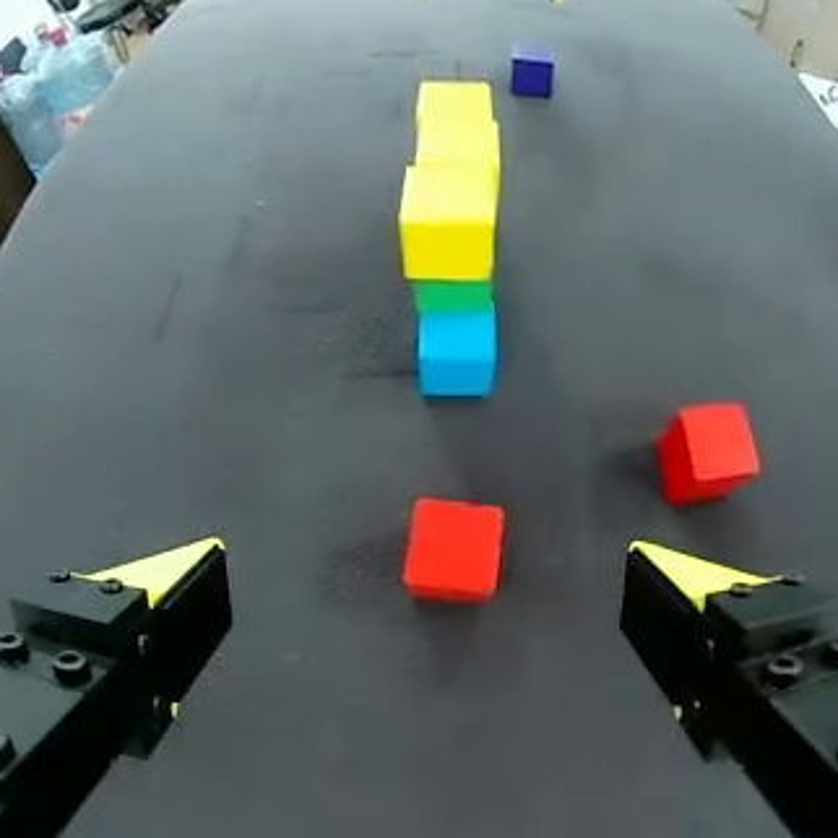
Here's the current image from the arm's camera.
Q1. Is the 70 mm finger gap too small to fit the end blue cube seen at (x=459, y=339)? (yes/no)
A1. no

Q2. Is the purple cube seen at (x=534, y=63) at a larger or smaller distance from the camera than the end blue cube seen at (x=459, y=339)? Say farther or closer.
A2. farther

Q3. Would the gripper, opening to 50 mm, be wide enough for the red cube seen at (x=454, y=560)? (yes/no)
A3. yes

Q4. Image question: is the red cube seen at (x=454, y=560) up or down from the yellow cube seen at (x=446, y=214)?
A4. down

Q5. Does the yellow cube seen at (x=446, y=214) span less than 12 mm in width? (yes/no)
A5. no

